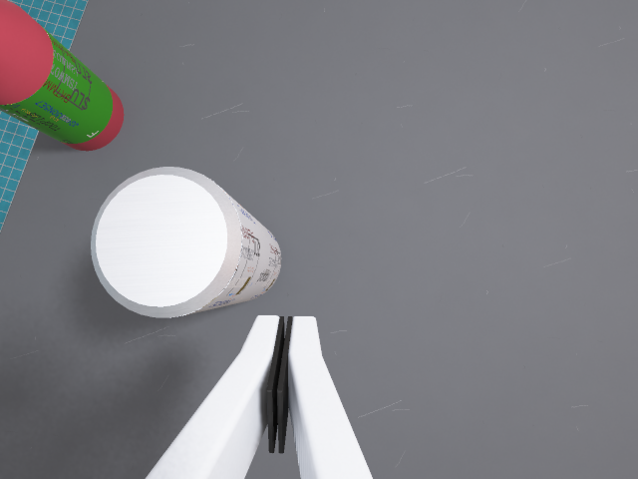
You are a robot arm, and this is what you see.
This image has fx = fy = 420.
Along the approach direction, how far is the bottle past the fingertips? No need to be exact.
Still 13 centimeters.
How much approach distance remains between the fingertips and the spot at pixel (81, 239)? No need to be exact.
The spot at pixel (81, 239) is 15 centimeters ahead.
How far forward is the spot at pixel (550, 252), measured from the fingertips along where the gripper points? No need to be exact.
The spot at pixel (550, 252) is 15 centimeters ahead.
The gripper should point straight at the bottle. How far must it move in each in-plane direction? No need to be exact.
13 centimeters to the left and 6 centimeters up to line up with the bottle.
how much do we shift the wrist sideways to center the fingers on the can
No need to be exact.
4 centimeters to the left or so.
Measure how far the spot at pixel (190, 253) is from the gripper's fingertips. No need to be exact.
5 centimeters.
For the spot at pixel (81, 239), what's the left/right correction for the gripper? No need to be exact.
15 centimeters to the left to line up with the spot at pixel (81, 239).
